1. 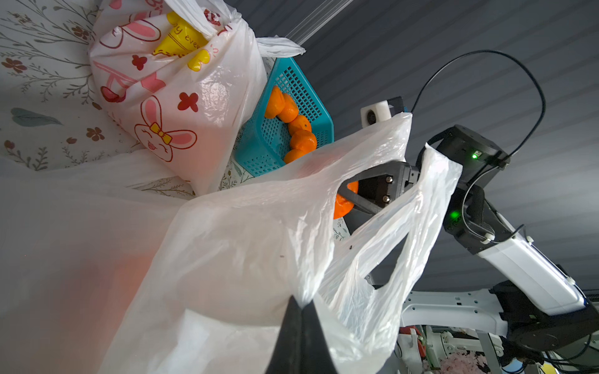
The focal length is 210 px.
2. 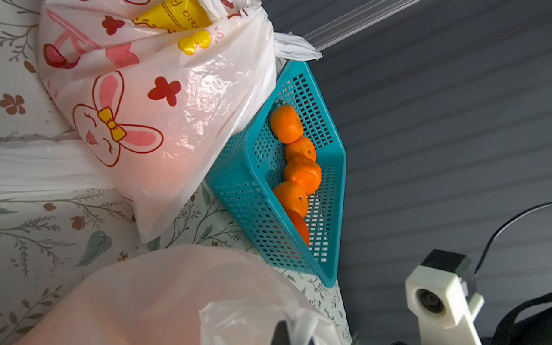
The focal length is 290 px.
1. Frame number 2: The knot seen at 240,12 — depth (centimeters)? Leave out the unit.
25.5
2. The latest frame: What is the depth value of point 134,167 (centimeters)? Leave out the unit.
25.5
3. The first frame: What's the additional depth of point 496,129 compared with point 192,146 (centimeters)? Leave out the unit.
29.8
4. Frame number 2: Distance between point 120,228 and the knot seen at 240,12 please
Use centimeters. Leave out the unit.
21.9
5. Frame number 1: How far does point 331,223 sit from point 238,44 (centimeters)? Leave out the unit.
25.3
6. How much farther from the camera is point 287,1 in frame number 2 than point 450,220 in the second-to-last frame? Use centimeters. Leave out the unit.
34.2
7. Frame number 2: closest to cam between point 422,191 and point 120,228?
point 120,228
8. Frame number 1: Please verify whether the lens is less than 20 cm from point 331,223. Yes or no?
yes
